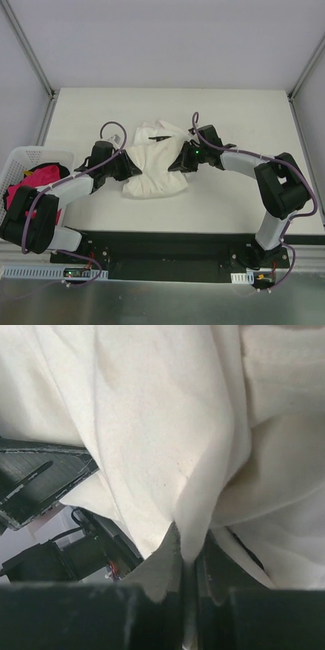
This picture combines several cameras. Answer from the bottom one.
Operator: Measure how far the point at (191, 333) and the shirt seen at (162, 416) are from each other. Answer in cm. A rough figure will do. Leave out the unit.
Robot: 3
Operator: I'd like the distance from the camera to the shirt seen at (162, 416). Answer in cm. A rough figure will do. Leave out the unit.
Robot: 12
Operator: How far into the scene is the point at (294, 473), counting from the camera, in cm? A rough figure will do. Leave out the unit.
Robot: 11
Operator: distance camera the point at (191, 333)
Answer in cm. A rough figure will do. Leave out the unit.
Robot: 10
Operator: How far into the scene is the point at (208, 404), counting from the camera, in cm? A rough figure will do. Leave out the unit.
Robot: 10
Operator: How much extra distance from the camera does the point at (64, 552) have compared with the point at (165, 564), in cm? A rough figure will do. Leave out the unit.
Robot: 41
